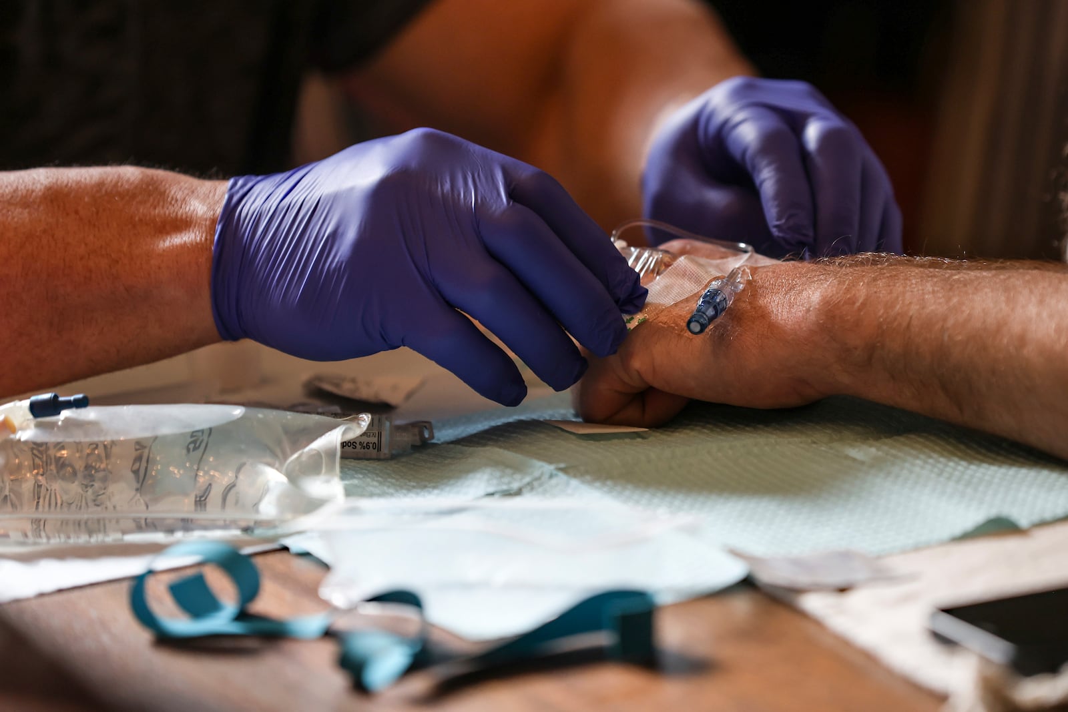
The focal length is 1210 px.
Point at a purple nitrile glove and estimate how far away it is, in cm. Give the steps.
Pixel: (420, 263)
Endpoints: (215, 238), (644, 289)
Size in the image = √((644 − 215)² + (289 − 238)²) = 432 px
Actual size ≈ 18.7 cm
Depth = focal length × actual size / size in the image = 1210 × 18.7 / 432 = 52.4 cm
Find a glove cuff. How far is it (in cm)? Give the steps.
Pixel: (229, 261)
Endpoints: (224, 337), (237, 177)
Size in the image = √((237 − 224)² + (337 − 177)²) = 161 px
Actual size ≈ 7.3 cm
Depth = focal length × actual size / size in the image = 1210 × 7.3 / 161 = 54.9 cm
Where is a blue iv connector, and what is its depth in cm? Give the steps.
Pixel: (717, 299)
Endpoints: (689, 331), (747, 267)
Size in the image = √((747 − 689)² + (331 − 267)²) = 86 px
Actual size ≈ 3.7 cm
Depth = focal length × actual size / size in the image = 1210 × 3.7 / 86 = 52.1 cm
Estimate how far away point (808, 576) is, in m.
0.378
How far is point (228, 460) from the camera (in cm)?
45.2
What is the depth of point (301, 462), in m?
0.451
